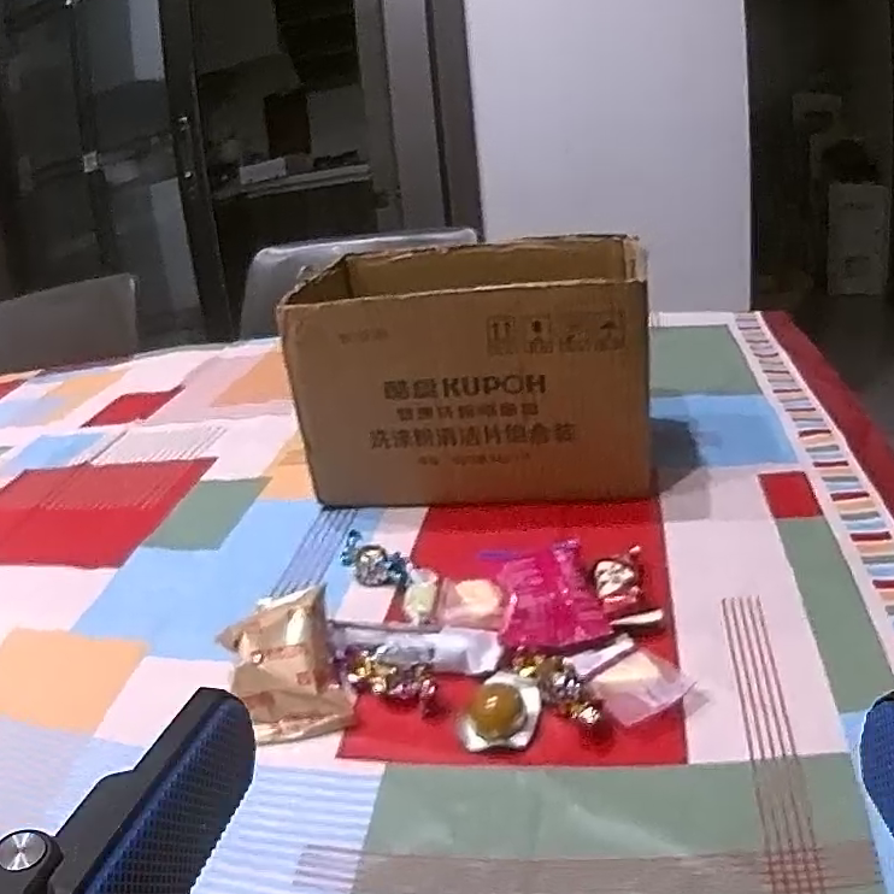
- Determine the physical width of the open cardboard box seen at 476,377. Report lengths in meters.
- 0.231 m
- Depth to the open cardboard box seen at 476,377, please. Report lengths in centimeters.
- 45.1 cm
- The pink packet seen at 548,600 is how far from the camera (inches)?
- 14.4 in
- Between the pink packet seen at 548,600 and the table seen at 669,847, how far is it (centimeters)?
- 14.3 cm
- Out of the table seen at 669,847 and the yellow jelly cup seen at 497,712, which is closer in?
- the table
